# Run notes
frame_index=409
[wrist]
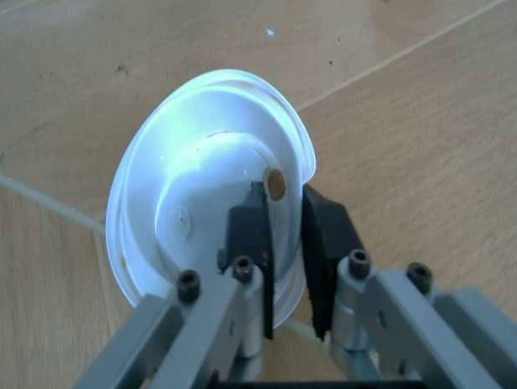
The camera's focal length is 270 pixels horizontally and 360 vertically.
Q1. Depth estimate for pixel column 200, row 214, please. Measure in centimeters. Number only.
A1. 13.8

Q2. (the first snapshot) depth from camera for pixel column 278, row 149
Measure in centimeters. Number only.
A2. 13.3

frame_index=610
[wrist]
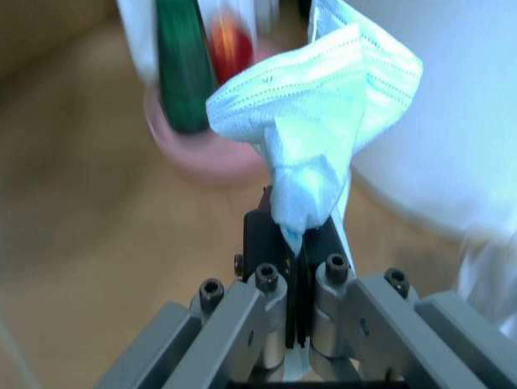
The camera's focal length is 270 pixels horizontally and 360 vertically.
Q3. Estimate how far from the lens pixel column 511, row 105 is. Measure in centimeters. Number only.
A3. 19.4

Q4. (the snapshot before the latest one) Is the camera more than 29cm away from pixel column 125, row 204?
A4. No

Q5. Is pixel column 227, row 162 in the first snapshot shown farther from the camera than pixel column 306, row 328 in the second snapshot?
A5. Yes

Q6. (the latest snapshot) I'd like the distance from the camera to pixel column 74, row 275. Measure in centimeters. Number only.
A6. 29.7

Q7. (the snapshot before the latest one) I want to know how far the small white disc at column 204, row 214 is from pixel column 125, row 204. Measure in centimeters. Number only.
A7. 3.7

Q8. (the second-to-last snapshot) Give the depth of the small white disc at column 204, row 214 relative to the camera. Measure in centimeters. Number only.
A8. 13.8

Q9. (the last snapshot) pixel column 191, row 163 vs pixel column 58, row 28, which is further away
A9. pixel column 58, row 28

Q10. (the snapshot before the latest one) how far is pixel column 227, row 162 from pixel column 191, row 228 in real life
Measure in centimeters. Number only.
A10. 3.1

